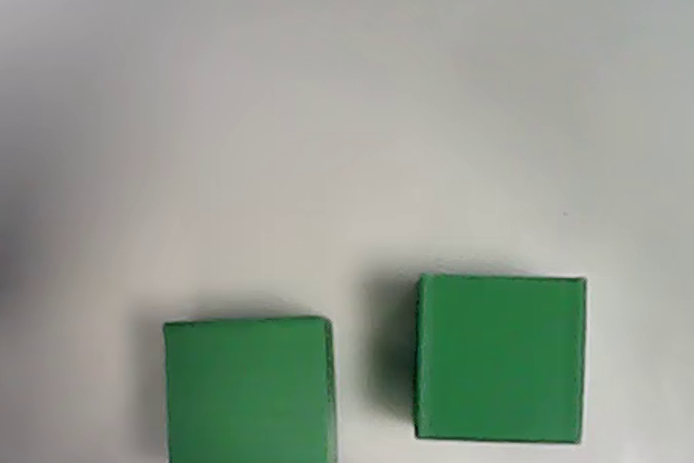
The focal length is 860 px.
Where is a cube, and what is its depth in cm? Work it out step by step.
Pixel: (250, 382)
Endpoints: (168, 403), (334, 398)
Size in the image = sqrt((334 - 168)**2 + (403 - 398)**2) = 166 px
Physical size ~ 2.1 cm
Distance = focal length * physical size / size in the image = 860 * 2.1 / 166 = 10.9 cm
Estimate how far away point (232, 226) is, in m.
0.13
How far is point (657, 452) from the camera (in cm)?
11.8
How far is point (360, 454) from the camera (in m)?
0.12
